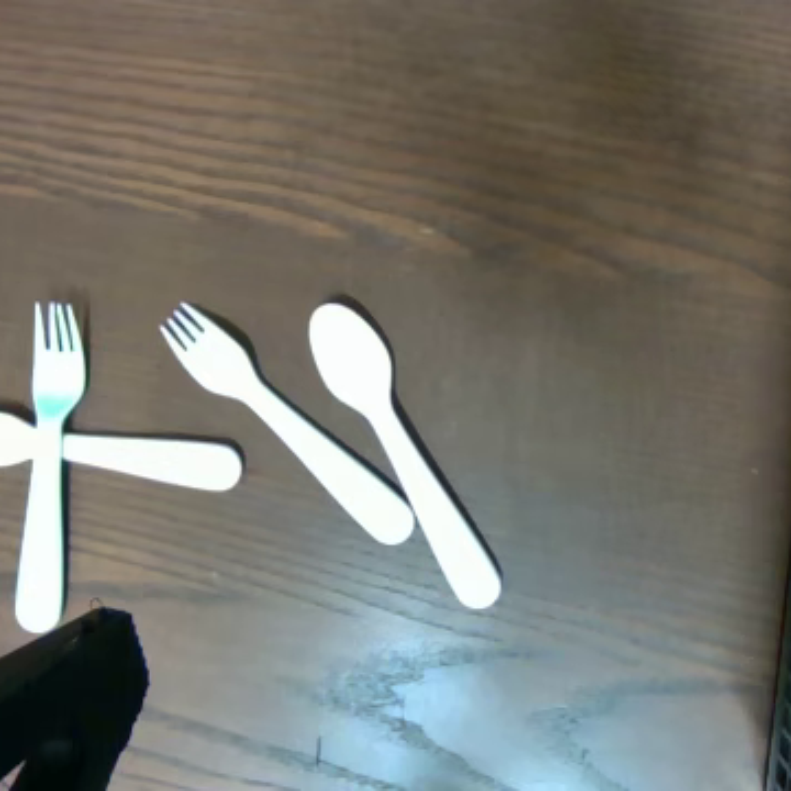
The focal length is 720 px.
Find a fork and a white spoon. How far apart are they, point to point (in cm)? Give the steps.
Fork: pixel (218, 361), depth ≈ 34.8 cm
White spoon: pixel (350, 350), depth ≈ 34.5 cm
Gap across the image ≈ 6.5 cm
Depth gap = 34.8 − 34.5 = 0.3 cm
Distance = √(gap across the image² + depth gap²) = √(6.5² + 0.3²) = 6.5 cm
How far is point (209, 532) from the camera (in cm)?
35.0
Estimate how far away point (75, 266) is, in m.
0.362
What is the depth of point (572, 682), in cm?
33.6
